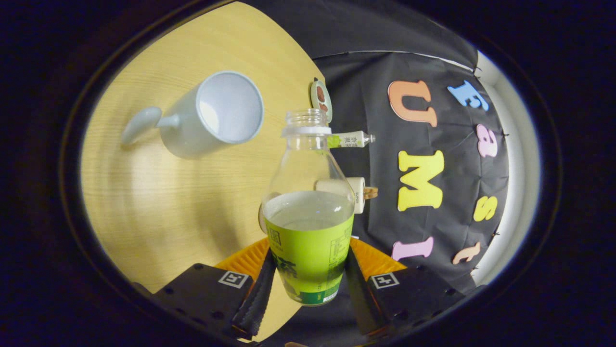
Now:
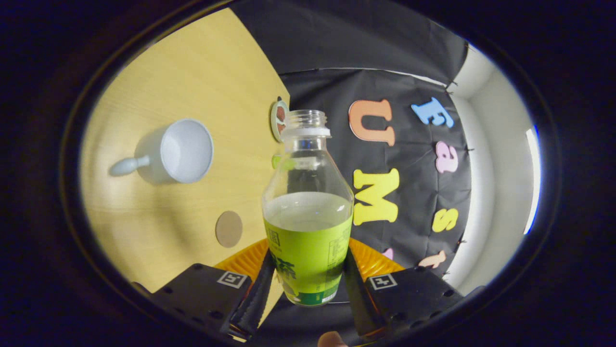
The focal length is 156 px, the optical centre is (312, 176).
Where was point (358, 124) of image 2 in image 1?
[399, 104]
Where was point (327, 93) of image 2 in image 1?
[363, 74]
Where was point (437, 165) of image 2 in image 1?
[479, 148]
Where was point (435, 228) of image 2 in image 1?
[476, 217]
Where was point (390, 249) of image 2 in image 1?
[430, 238]
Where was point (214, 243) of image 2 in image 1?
[257, 231]
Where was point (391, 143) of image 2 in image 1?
[433, 124]
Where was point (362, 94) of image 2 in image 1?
[398, 75]
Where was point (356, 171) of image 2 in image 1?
[401, 153]
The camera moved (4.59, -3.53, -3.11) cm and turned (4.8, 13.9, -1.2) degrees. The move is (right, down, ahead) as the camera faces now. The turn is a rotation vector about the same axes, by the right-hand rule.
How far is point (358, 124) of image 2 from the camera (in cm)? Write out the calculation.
In image 1: (399, 104)
Lens distortion: too large to triangulate
Depth ≈ 79.2 cm
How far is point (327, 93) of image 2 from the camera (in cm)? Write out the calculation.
In image 1: (363, 74)
Lens distortion: too large to triangulate
Depth ≈ 77.5 cm
